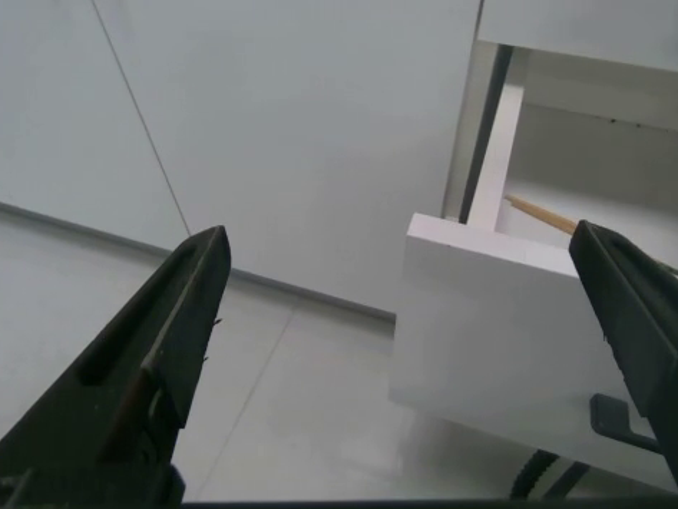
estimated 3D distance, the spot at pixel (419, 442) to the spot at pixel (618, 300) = 66 cm.
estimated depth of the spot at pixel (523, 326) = 27 cm.
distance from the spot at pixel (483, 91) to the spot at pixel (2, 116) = 68 cm.
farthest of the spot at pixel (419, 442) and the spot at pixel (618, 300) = The spot at pixel (419, 442).
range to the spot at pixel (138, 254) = 97 cm.
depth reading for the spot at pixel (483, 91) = 42 cm.
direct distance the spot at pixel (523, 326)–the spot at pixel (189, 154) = 50 cm.
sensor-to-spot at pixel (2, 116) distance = 71 cm.
